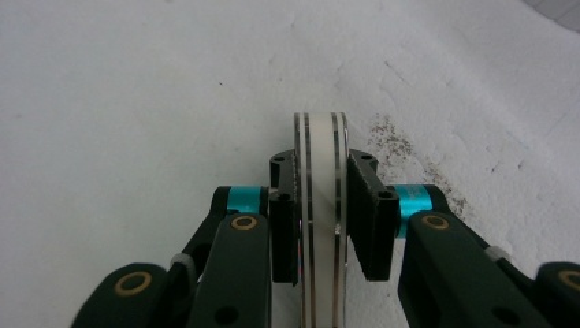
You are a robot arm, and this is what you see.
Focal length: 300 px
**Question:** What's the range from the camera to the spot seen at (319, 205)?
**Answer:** 8.1cm.

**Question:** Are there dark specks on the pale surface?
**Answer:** Yes, there is a patch of dark specks on the surface.

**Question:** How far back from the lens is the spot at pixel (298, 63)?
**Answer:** 12.4cm.

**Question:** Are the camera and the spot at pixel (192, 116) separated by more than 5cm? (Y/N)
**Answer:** Y.

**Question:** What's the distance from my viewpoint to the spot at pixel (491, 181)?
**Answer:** 11.3cm.

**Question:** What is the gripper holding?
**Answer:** It is holding a thin white object with shiny silver stripes along it.

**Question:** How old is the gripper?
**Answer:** Can't tell from the photo.

